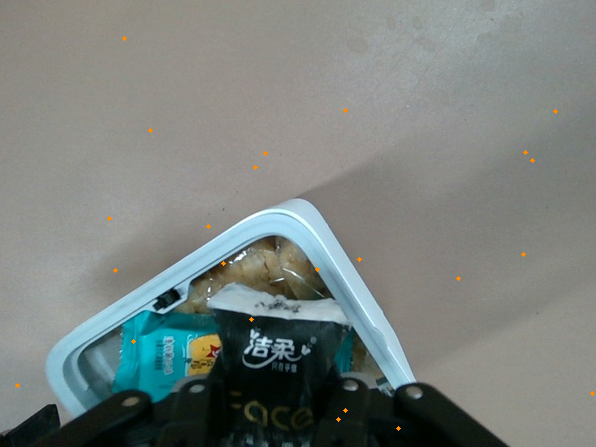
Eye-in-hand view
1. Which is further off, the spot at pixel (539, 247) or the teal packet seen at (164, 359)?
spot at pixel (539, 247)
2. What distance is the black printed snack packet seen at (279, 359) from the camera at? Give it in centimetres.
11.5
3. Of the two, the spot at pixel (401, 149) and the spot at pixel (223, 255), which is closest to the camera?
spot at pixel (223, 255)
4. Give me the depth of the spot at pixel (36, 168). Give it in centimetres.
27.8
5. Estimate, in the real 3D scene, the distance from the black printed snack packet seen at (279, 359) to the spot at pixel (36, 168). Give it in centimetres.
27.2
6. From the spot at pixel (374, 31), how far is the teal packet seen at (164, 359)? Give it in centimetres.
23.9
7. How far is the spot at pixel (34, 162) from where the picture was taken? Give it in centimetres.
27.8
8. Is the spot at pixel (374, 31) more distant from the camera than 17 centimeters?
yes
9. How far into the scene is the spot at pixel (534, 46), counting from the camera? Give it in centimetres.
23.7
